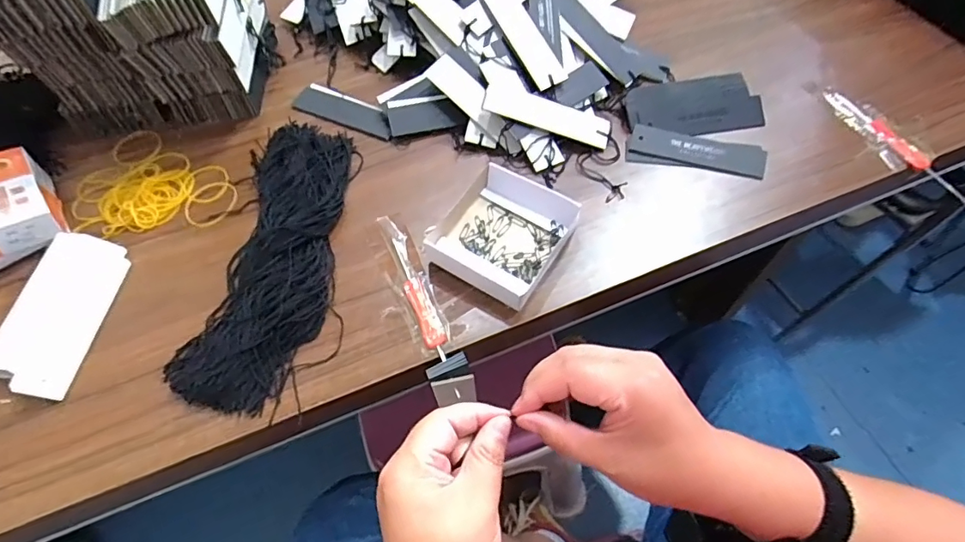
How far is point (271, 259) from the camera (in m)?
0.43
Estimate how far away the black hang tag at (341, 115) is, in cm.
54.5
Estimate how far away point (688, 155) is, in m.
0.48
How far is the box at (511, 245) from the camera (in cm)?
44.0
